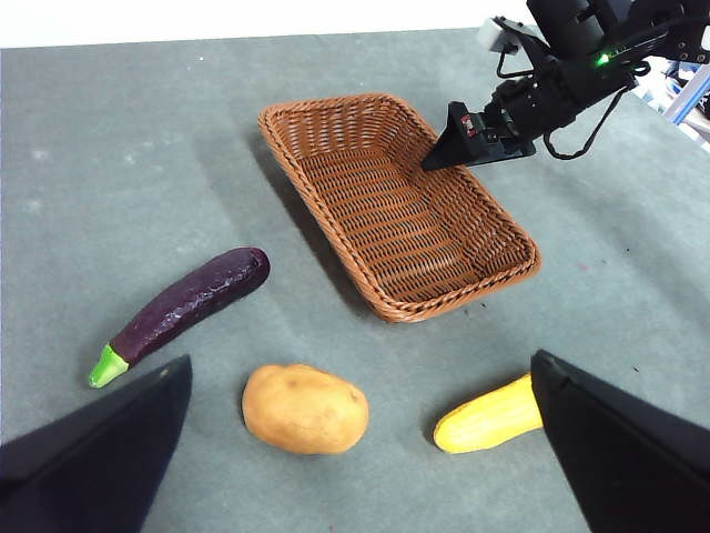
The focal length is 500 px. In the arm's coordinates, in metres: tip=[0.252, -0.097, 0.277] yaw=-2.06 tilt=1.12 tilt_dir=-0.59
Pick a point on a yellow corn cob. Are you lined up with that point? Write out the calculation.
Yellow corn cob: pixel (488, 416)
Going straight down, the gripper lands: below the picture
Gap right in the picture ≈ 0.150 m
Gap up in the picture ≈ 0.116 m
Picture right, in the arm's axes = (cos(yaw), sin(yaw)) = (cos(-2.06), sin(-2.06)) = (-0.470, -0.883)
Picture up, in the arm's axes = (-sin(yaw), cos(yaw)) = (0.883, -0.470)
Move = gap right * picture right + gap up * picture up = 0.150 * (-0.470, -0.883) + 0.116 * (0.883, -0.470) = (0.032, -0.187) m
Goal = tip + move = (0.252, -0.097) + (0.032, -0.187) = (0.284, -0.284) m
Distance to move = sqrt(0.032^2 + (-0.187)^2) = 0.190 m
Lined up (within 0.02 m)? 0.190 >= 0.02, so no
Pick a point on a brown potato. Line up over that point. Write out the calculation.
Brown potato: pixel (305, 410)
Going straight down, the gripper lands: below the picture
Gap right in the picture ≈ 0.004 m
Gap up in the picture ≈ 0.095 m
Picture right, in the arm's axes = (cos(yaw), sin(yaw)) = (cos(-2.06), sin(-2.06)) = (-0.470, -0.883)
Picture up, in the arm's axes = (-sin(yaw), cos(yaw)) = (0.883, -0.470)
Move = gap right * picture right + gap up * picture up = 0.004 * (-0.470, -0.883) + 0.095 * (0.883, -0.470) = (0.082, -0.048) m
Goal = tip + move = (0.252, -0.097) + (0.082, -0.048) = (0.334, -0.145) m
Distance to move = sqrt(0.082^2 + (-0.048)^2) = 0.095 m
Lined up before moving (within 0.02 m)? 0.095 >= 0.02, so no
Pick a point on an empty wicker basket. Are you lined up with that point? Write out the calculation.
Empty wicker basket: pixel (448, 304)
Going straight down, the gripper lands: below the picture
Gap right in the picture ≈ 0.117 m
Gap up in the picture ≈ 0.199 m
Picture right, in the arm's axes = (cos(yaw), sin(yaw)) = (cos(-2.06), sin(-2.06)) = (-0.470, -0.883)
Picture up, in the arm's axes = (-sin(yaw), cos(yaw)) = (0.883, -0.470)
Move = gap right * picture right + gap up * picture up = 0.117 * (-0.470, -0.883) + 0.199 * (0.883, -0.470) = (0.121, -0.197) m
Goal = tip + move = (0.252, -0.097) + (0.121, -0.197) = (0.373, -0.294) m
Distance to move = sqrt(0.121^2 + (-0.197)^2) = 0.231 m
Lined up (within 0.02 m)? 0.231 >= 0.02, so no
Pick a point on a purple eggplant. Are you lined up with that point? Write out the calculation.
Purple eggplant: pixel (190, 301)
Going straight down, the gripper lands: below the picture
Gap right in the picture ≈ -0.094 m
Gap up in the picture ≈ 0.185 m
Picture right, in the arm's axes = (cos(yaw), sin(yaw)) = (cos(-2.06), sin(-2.06)) = (-0.470, -0.883)
Picture up, in the arm's axes = (-sin(yaw), cos(yaw)) = (0.883, -0.470)
Move = gap right * picture right + gap up * picture up = -0.094 * (-0.470, -0.883) + 0.185 * (0.883, -0.470) = (0.208, -0.004) m
Goal = tip + move = (0.252, -0.097) + (0.208, -0.004) = (0.460, -0.101) m
Distance to move = sqrt(0.208^2 + (-0.004)^2) = 0.208 m
Lined up (within 0.02 m)? 0.208 >= 0.02, so no
